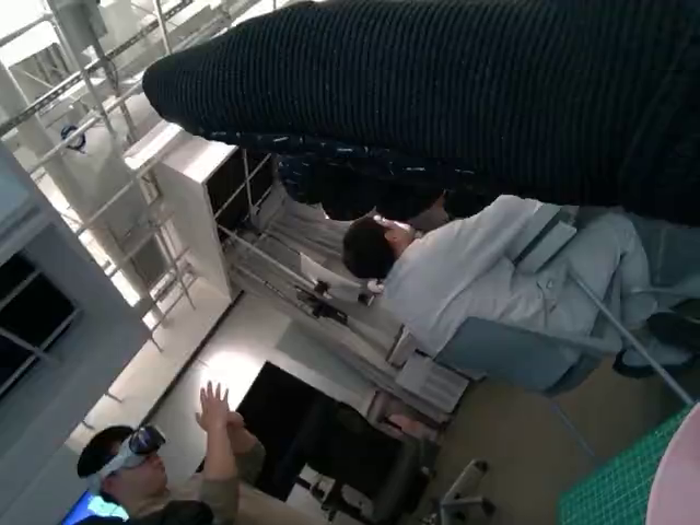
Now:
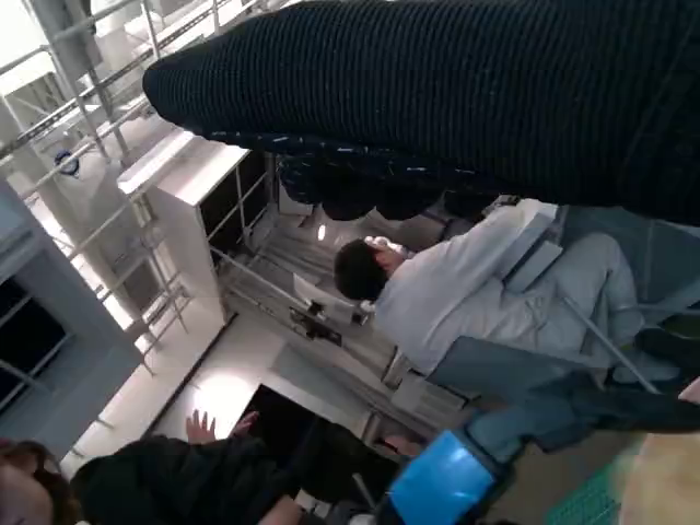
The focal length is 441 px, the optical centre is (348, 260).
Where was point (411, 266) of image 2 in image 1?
[421, 245]
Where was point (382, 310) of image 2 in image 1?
[390, 289]
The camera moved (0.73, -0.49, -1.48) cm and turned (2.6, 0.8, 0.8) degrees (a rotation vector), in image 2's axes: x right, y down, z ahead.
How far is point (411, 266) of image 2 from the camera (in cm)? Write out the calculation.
Same point in image 1: (421, 245)
Lens distortion: small
With the camera's turn undone = (421, 245) rotated by (-2.6, -0.8, -0.8) degrees = (415, 264)
Shift in x = 415 - 411 = 4 px, too small to triangulate
Estimated depth ~ 119.9 cm
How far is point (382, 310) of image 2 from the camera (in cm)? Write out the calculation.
Same point in image 1: (390, 289)
Lens distortion: small
With the camera's turn undone = (390, 289) rotated by (-2.6, -0.8, -0.8) degrees = (384, 309)
Shift in x = 384 - 382 = 2 px, too small to triangulate
Estimated depth ~ 124.7 cm
